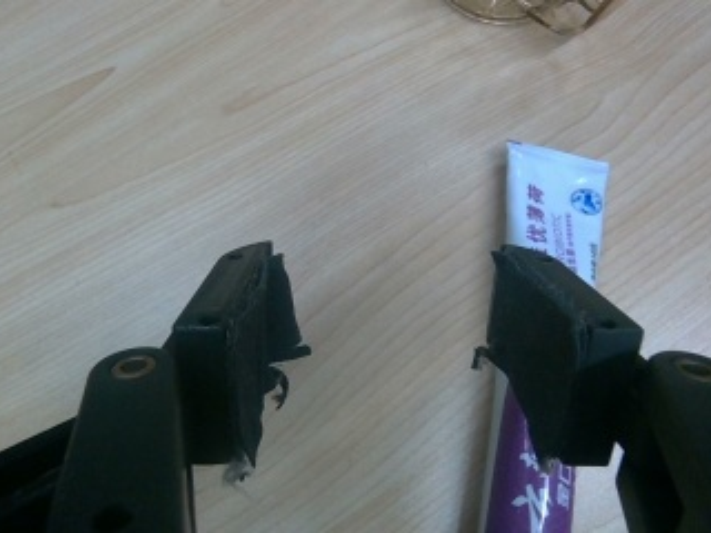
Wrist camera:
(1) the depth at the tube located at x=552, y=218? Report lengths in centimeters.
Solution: 19.6 cm
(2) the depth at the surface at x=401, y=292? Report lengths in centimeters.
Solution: 20.3 cm
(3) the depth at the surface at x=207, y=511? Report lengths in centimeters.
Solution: 18.1 cm
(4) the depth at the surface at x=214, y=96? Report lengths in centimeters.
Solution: 22.9 cm
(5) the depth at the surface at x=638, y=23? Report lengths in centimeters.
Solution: 23.7 cm
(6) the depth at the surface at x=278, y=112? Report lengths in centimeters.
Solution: 22.6 cm
